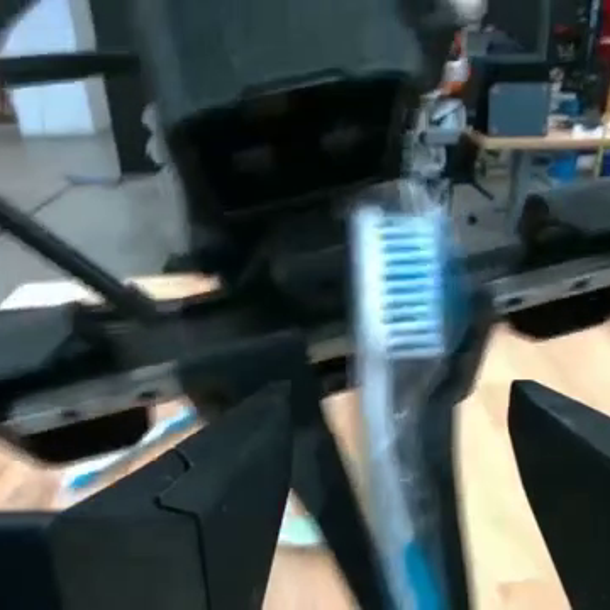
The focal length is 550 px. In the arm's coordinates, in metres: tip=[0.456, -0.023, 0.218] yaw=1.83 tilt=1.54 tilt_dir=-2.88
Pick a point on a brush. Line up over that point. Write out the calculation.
Brush: at (395, 290)
Where the gripper would land: (401, 399)
Gap right in the picture ≈ 0.000 m
Gap up in the picture ≈ 0.008 m
Picture right, in the arm's axes = (cos(yaw), sin(yaw)) = (cos(1.83), sin(1.83)) = (-0.256, 0.967)
Picture up, in the arm's axes = (-sin(yaw), cos(yaw)) = (-0.967, -0.256)
Move = gap right × picture right + gap up × picture up = 0.000 × (-0.256, 0.967) + 0.008 × (-0.967, -0.256) = (-0.008, -0.002) m
New position = tip + move = (0.456, -0.023) + (-0.008, -0.002) = (0.448, -0.025) m
Length of the move = √((-0.008)² + (-0.002)²) = 0.008 m
Already lined up (within 0.02 m)? 0.008 < 0.02, so yes
